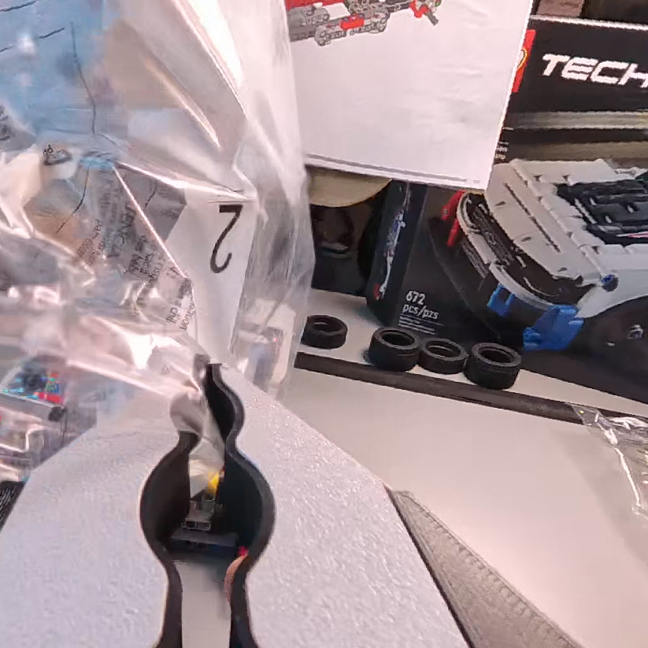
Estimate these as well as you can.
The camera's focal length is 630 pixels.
Input: For this image, determine the depth of the surface at column 168, row 0. (Unit: centimetres)
Output: 15.1 centimetres
Input: From where this photo was taken, how far away is the surface at column 638, row 613, in centimetres?
Output: 36.4 centimetres
Input: What is the Euclidean distance between the surface at column 638, row 613 and the surface at column 564, row 122, in centimetres?
Output: 34.7 centimetres
Input: Estimate the camera's range to the surface at column 81, row 267. (Unit: centimetres)
Output: 12.1 centimetres
Input: Need depth of the surface at column 646, row 453 from the camera. (Unit: centimetres)
Output: 48.4 centimetres
Input: How far from the camera would you say the surface at column 564, row 122 is, in centimetres?
Output: 53.5 centimetres
Input: Of the surface at column 280, row 344 and the surface at column 646, row 481, is the latter farther from the camera?
Output: yes
Input: So how far is the surface at column 646, row 481 from the surface at column 280, row 344, in centimetres?
Output: 37.9 centimetres
